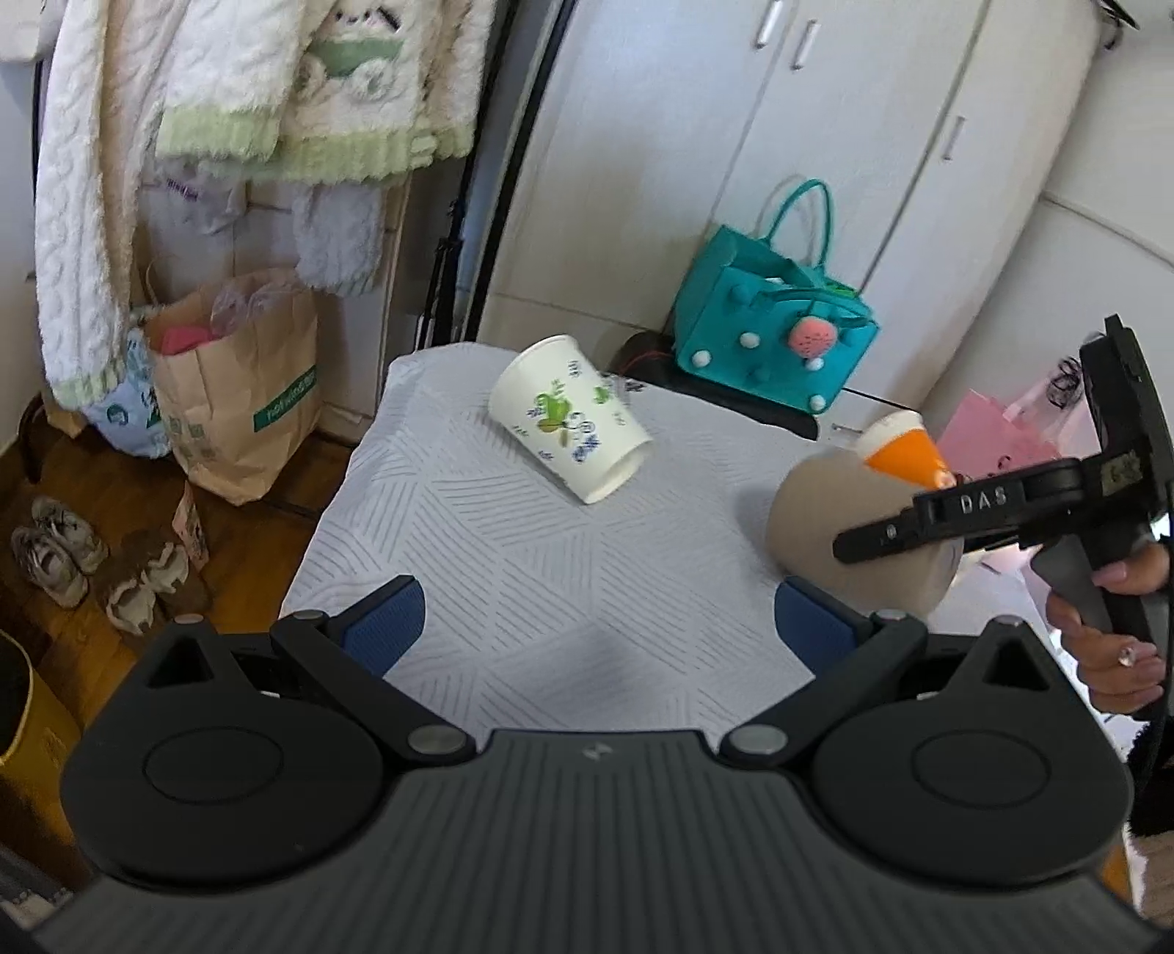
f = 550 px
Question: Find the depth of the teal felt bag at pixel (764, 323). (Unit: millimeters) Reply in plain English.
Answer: The range from the camera to the teal felt bag at pixel (764, 323) is 752 mm.

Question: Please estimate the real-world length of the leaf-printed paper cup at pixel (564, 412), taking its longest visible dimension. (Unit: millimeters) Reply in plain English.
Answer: The estimate for the length of the leaf-printed paper cup at pixel (564, 412) is 97 mm.

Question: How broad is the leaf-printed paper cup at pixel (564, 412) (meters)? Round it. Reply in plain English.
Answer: The width across the leaf-printed paper cup at pixel (564, 412) works out to 0.06 m.

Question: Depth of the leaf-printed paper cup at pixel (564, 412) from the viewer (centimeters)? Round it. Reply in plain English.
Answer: From where the picture was taken, the leaf-printed paper cup at pixel (564, 412) is about 29 cm away.

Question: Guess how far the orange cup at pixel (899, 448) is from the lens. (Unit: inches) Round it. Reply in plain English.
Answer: The orange cup at pixel (899, 448) lies at roughly 15 in from the camera.

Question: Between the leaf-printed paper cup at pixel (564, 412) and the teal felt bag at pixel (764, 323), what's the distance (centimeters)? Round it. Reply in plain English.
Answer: Taking depth into account, the leaf-printed paper cup at pixel (564, 412) and the teal felt bag at pixel (764, 323) are 56 cm apart.

